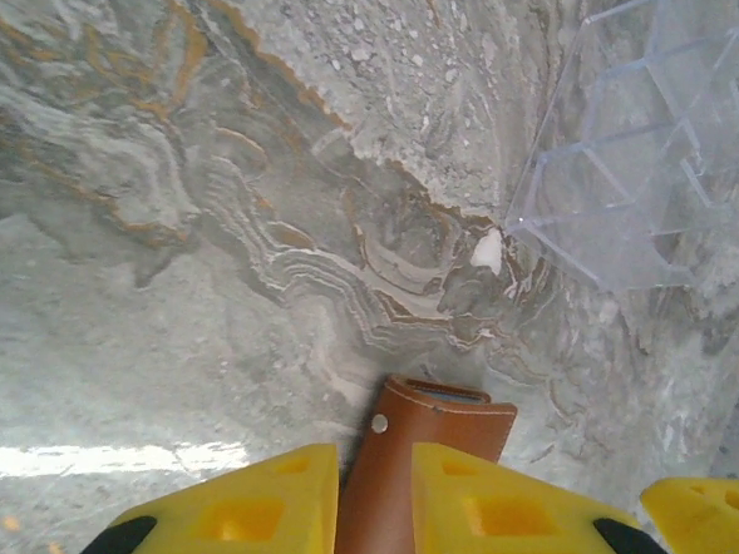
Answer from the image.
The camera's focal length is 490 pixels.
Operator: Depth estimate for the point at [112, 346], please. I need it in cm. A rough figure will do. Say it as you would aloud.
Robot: twelve centimetres
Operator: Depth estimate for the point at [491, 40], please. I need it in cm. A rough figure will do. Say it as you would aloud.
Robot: seventeen centimetres
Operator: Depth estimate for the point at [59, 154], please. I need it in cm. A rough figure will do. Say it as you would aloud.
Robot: ten centimetres
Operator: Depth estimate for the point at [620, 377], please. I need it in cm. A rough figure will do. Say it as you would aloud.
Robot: thirty-three centimetres
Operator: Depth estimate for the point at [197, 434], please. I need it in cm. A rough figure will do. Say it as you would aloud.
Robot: fourteen centimetres
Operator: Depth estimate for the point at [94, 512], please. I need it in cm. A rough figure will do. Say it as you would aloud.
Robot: twelve centimetres
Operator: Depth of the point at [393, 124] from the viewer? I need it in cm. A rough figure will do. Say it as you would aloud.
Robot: fifteen centimetres
